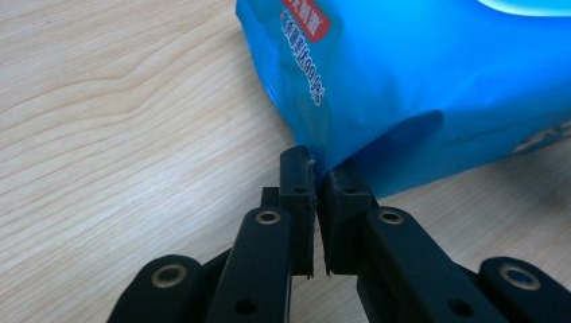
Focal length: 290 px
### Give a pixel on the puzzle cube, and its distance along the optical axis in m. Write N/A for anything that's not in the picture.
N/A

### Work out how far pixel (344, 221) is from the camera's viewpoint. Give it in m.
0.077 m

### Point to a blue pack. Write N/A for anything that's not in the picture.
(418, 81)

